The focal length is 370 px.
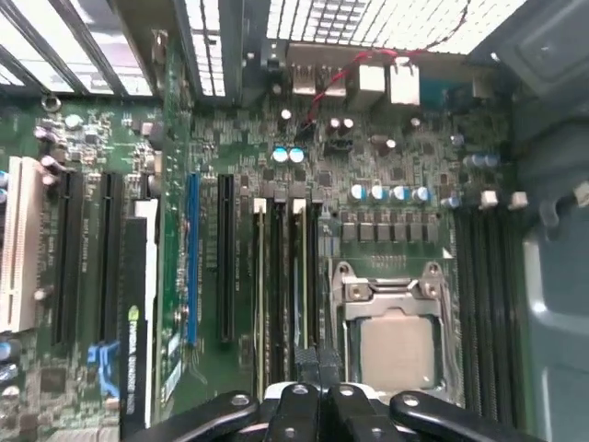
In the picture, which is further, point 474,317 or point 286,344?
point 474,317

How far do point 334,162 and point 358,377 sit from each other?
0.406 feet

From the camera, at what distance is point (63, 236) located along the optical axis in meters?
0.187

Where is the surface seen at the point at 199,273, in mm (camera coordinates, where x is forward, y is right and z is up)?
(201, -52, -26)

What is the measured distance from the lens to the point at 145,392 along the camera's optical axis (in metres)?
0.127

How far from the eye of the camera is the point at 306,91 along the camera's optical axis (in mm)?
206

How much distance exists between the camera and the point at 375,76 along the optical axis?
0.199 meters

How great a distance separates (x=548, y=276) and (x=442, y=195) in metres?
0.080

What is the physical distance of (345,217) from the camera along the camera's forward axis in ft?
0.711

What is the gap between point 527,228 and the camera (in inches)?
9.10

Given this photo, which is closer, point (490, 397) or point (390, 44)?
point (390, 44)

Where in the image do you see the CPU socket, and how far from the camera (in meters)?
(393,346), 0.205 meters

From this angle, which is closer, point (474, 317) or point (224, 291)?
point (224, 291)

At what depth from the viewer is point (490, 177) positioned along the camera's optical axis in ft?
0.767

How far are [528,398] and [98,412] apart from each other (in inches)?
9.68

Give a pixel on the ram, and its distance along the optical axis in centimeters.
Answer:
(300, 275), 20.6 centimeters

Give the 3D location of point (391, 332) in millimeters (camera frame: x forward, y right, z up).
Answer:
(206, 56, -60)

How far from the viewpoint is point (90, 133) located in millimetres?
201
